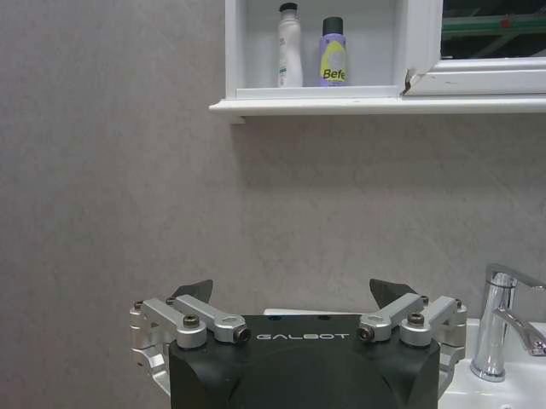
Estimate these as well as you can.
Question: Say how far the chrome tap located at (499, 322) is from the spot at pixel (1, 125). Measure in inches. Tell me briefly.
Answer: Approximately 40.5 in.

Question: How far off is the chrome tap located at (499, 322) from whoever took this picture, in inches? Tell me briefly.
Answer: About 21.0 in.

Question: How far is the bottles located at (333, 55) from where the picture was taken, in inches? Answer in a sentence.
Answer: I'd estimate 21.7 in.

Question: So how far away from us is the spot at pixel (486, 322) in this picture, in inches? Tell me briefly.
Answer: Maybe 21.4 in.

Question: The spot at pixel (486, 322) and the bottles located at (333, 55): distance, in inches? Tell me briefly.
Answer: approx 20.0 in

